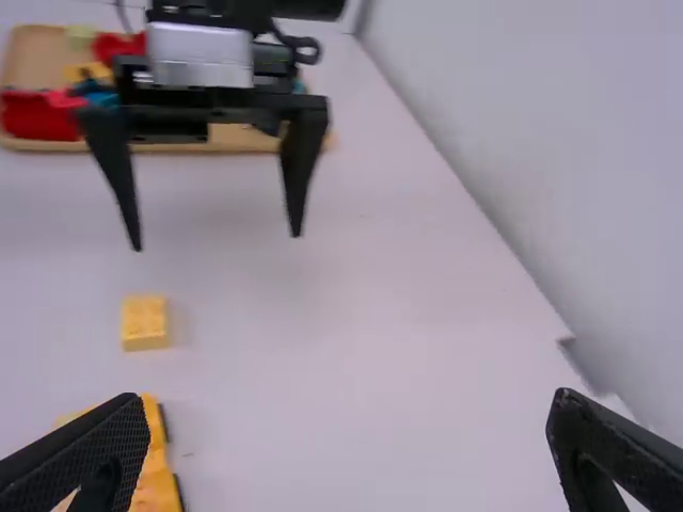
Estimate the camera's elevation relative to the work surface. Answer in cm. 31.4 centimetres.
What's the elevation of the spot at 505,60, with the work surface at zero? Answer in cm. 13.8 centimetres.
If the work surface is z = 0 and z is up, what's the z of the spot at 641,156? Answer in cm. 15.9 centimetres.
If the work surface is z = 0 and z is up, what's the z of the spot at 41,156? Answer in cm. 0.0 centimetres.
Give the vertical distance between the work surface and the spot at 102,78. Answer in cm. 2.2 centimetres.
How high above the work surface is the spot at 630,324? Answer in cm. 3.9 centimetres.
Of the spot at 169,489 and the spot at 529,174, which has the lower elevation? The spot at 169,489.
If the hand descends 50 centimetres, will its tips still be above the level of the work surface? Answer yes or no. No.
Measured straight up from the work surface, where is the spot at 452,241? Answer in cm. 0.0 centimetres.
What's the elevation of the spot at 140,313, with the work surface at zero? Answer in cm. 1.7 centimetres.
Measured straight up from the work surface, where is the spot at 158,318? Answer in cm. 1.8 centimetres.
